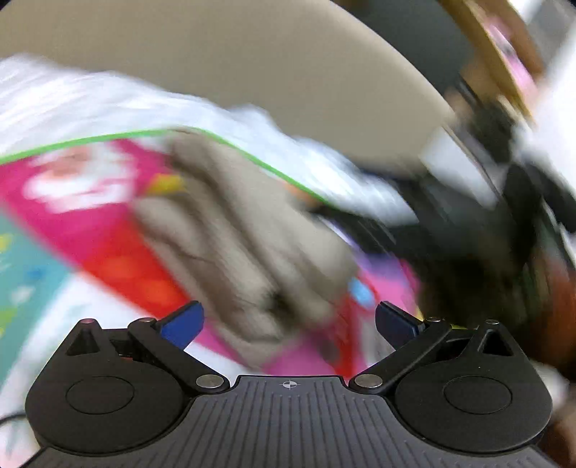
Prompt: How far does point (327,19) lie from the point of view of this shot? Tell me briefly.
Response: The camera is separated from point (327,19) by 399 mm.

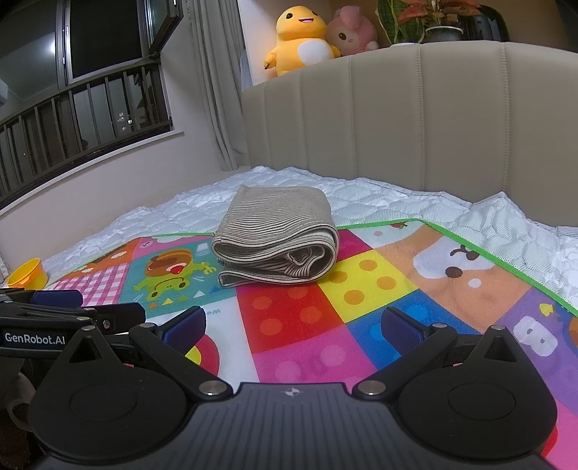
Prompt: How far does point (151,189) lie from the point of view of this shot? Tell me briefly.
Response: The camera is separated from point (151,189) by 1449 mm.

